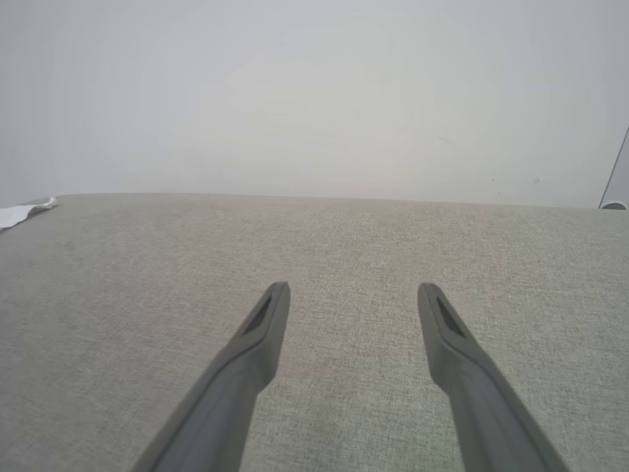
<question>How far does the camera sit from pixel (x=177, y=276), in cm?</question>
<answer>26.8 cm</answer>
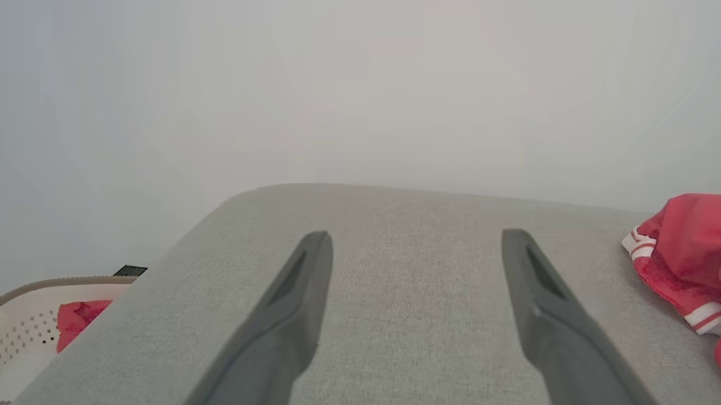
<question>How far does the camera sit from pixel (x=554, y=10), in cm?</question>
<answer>57.5 cm</answer>
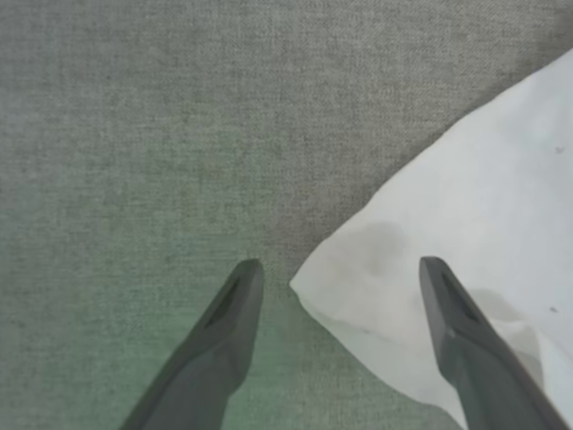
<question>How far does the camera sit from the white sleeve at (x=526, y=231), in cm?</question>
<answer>11.9 cm</answer>
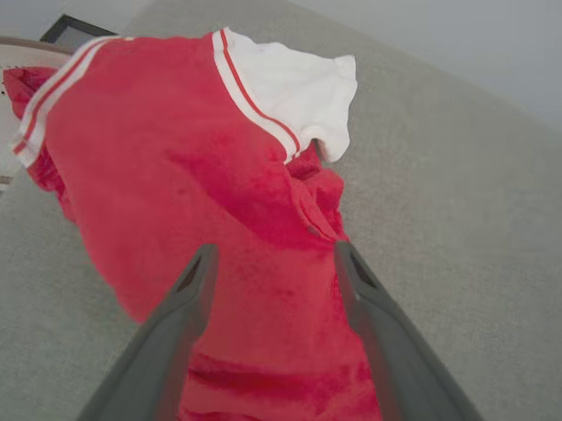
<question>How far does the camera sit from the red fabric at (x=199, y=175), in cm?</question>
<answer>20.4 cm</answer>
